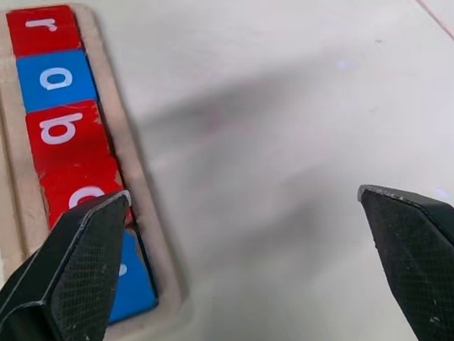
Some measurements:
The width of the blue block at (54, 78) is 1.2 inches.
